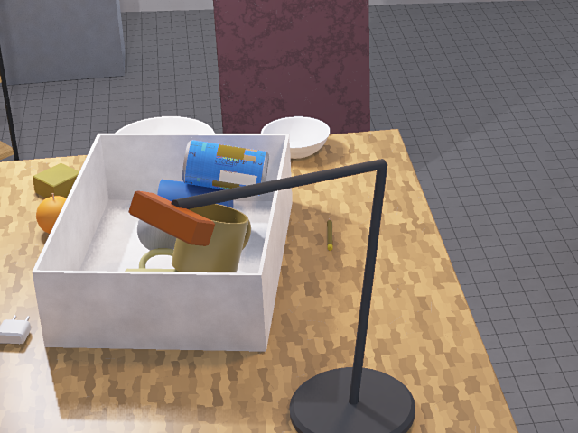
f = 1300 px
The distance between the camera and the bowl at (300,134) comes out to 224 cm.
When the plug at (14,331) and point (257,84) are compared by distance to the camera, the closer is the plug at (14,331).
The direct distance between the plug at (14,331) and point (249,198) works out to 47 cm.
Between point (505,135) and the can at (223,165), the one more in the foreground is the can at (223,165).
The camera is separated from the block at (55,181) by 208 cm.
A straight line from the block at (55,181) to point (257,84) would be 132 cm long.
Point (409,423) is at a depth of 156 cm.
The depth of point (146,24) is 473 cm.
